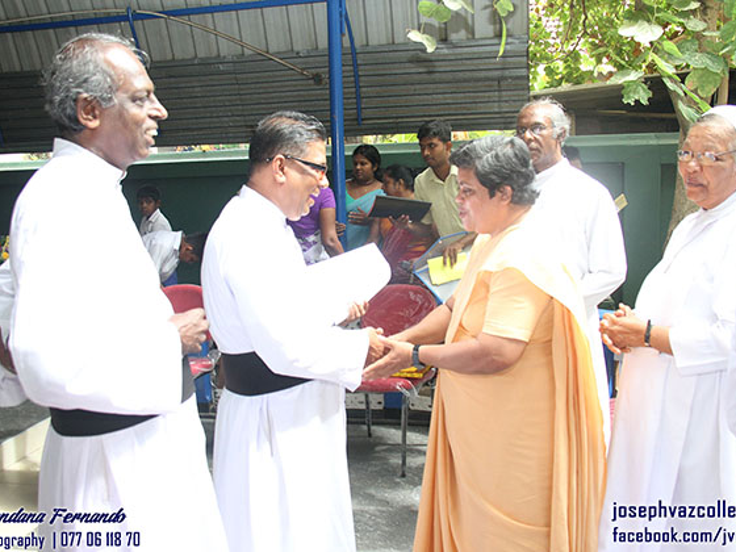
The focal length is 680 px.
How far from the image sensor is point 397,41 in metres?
6.25

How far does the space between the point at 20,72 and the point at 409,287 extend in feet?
16.1

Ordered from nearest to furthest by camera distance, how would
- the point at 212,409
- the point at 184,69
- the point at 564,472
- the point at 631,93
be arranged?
the point at 564,472 → the point at 631,93 → the point at 212,409 → the point at 184,69

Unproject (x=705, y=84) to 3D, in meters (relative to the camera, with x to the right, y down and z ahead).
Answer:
(1.99, -1.13, 4.00)

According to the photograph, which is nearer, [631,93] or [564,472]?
[564,472]

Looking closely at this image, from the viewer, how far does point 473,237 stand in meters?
3.71

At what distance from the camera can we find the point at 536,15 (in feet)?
25.0

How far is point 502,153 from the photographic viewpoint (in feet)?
8.07

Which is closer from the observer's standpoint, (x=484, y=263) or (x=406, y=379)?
(x=484, y=263)

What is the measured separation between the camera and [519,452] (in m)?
2.55

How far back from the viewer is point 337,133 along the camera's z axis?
5017 mm

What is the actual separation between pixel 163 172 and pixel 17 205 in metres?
6.82

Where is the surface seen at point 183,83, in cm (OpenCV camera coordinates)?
(-184, -192, 677)

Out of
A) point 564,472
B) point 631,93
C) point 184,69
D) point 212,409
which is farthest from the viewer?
point 184,69

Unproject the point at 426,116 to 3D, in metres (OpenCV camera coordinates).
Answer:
(0.58, -1.57, 6.69)

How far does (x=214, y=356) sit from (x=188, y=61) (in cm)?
341

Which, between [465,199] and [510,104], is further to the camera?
[510,104]

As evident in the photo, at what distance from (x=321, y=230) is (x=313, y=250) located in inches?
6.7

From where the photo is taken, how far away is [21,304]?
1559mm

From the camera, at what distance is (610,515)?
269 centimetres

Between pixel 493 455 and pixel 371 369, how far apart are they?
57 centimetres

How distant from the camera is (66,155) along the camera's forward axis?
1.82m

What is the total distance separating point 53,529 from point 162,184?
6912 millimetres
